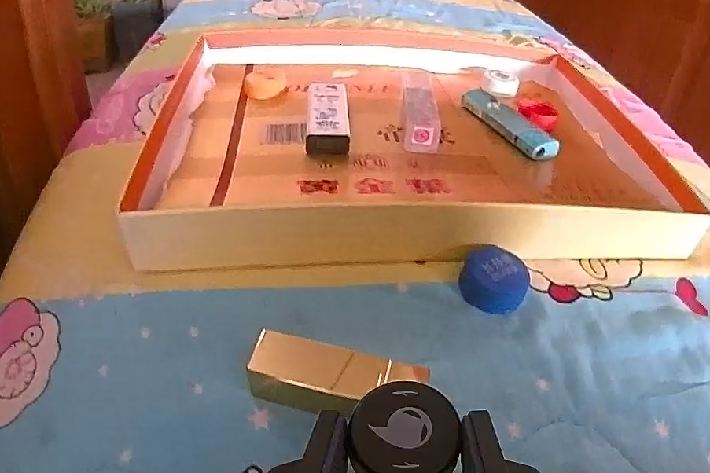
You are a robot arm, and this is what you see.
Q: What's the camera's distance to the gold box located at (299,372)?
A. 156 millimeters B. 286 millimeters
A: A
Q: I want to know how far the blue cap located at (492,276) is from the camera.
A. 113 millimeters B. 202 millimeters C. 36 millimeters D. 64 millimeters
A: B
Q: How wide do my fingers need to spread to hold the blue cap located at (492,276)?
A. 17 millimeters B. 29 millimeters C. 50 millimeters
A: B
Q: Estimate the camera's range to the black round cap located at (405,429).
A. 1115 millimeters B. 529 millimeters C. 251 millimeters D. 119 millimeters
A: D
